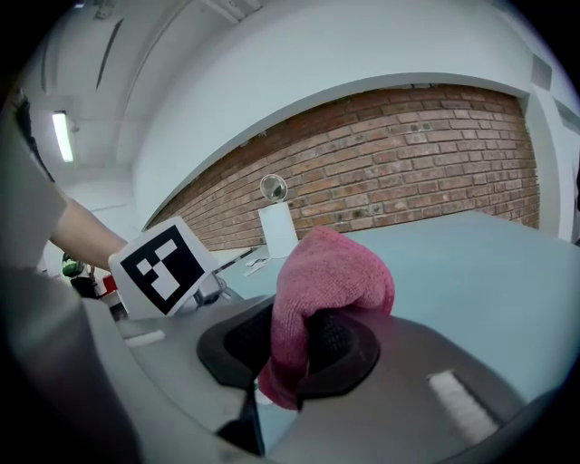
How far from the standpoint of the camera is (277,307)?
7.8cm

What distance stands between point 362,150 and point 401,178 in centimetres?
22.6

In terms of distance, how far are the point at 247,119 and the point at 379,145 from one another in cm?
68.4

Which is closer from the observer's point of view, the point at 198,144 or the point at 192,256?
the point at 192,256

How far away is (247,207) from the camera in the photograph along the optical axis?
2.912 ft

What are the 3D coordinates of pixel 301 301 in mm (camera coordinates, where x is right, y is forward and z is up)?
(5, 71, -41)

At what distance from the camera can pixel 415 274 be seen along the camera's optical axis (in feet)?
0.721

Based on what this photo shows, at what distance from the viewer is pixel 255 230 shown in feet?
2.961

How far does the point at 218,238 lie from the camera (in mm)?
1090

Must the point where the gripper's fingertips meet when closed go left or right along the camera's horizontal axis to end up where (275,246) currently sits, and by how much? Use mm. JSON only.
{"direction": "left", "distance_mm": 60}

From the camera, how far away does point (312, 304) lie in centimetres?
7.0

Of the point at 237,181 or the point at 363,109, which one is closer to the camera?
the point at 363,109

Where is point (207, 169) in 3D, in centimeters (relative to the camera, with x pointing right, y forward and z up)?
(-70.2, 98.3, 48.9)

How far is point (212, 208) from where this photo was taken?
1.049m

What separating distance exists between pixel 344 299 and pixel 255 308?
54 mm

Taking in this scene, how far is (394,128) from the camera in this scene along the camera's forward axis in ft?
1.529

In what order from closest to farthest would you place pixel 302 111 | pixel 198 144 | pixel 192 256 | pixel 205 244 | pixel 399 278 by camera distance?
pixel 192 256, pixel 399 278, pixel 302 111, pixel 198 144, pixel 205 244

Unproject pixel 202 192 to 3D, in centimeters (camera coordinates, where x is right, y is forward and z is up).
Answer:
(-79.7, 106.8, 32.1)

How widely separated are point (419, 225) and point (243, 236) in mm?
1029

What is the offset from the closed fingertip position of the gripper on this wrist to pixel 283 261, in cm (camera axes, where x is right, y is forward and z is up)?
(-2.8, 40.5, -7.2)

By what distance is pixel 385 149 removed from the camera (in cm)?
51.1

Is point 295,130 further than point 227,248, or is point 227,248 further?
point 227,248

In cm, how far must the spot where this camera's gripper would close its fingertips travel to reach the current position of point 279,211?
44.3

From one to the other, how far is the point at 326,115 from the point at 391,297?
80.5 cm

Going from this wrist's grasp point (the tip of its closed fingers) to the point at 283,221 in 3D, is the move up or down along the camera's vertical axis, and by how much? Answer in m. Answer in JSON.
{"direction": "up", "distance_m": 0.081}

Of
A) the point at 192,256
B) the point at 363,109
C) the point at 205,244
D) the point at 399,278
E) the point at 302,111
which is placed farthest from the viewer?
the point at 205,244

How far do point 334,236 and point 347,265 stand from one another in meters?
0.026
